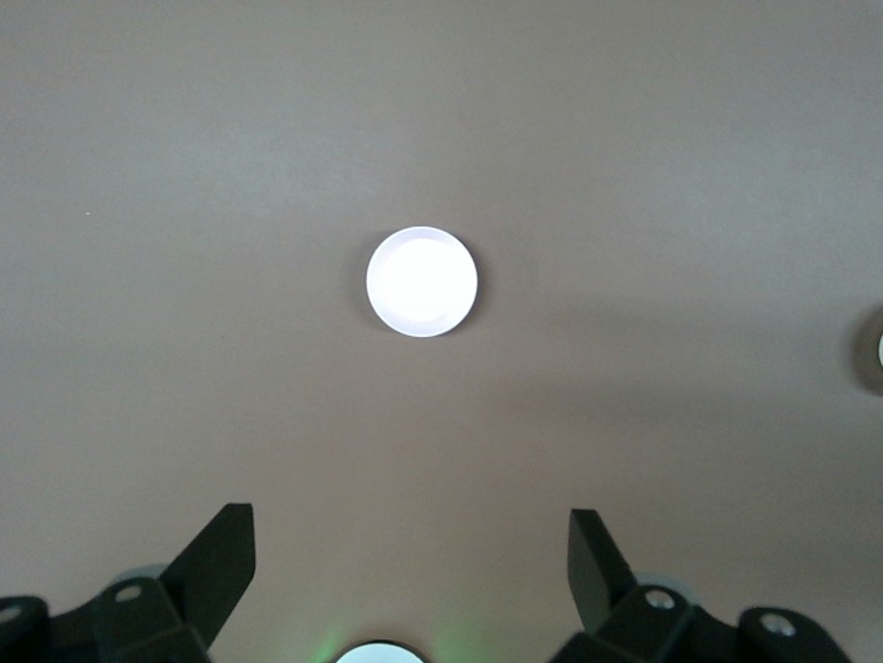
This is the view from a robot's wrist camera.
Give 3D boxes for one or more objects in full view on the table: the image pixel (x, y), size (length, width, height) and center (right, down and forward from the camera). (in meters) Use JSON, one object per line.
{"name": "white round disc", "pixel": [422, 282], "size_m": [0.122, 0.120, 0.019], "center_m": [-0.023, -0.057, 0.618]}

